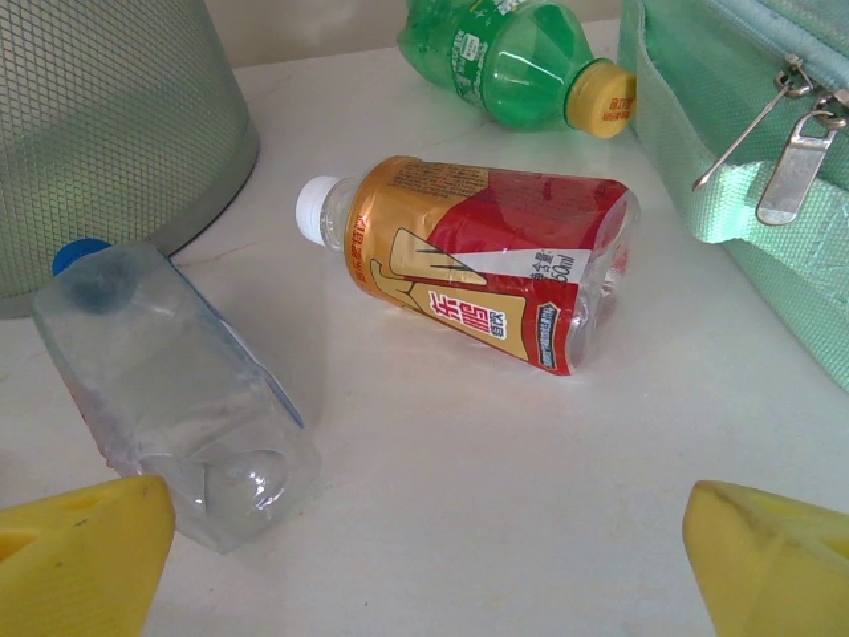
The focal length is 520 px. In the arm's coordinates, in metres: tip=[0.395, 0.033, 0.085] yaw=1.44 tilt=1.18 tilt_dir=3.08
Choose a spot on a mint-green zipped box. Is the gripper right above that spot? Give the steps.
Mint-green zipped box: at (743, 146)
Where the gripper would land: (473, 598)
Offset right in the picture ≈ 0.097 m
Offset up in the picture ≈ 0.110 m
Picture right, in the arm's axes = (cos(yaw), sin(yaw)) = (cos(1.44), sin(1.44)) = (0.130, 0.991)
Picture up, in the arm's axes = (-sin(yaw), cos(yaw)) = (-0.991, 0.130)
Move = offset right · picture right + offset up · picture up = 0.097 · (0.130, 0.991) + 0.110 · (-0.991, 0.130) = (-0.096, 0.110) m
Goal = tip + move = (0.395, 0.033) + (-0.096, 0.110) = (0.299, 0.143) m
Distance to move = √((-0.096)² + 0.110²) = 0.146 m
Lined up (within 0.02 m)? 0.146 ≥ 0.02, so no
